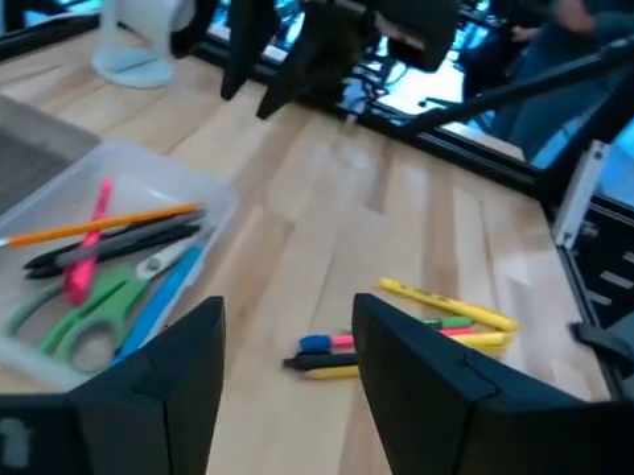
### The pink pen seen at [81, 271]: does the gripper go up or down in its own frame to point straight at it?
down

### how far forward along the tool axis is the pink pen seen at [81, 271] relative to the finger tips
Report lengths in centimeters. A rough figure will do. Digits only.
17

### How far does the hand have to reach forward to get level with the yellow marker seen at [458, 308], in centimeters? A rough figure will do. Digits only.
26

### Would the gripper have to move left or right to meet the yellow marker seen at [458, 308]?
right

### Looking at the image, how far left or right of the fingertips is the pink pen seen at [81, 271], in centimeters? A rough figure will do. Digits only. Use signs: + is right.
-13

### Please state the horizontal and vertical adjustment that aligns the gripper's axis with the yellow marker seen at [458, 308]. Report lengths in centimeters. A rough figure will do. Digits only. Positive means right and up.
[18, -14]

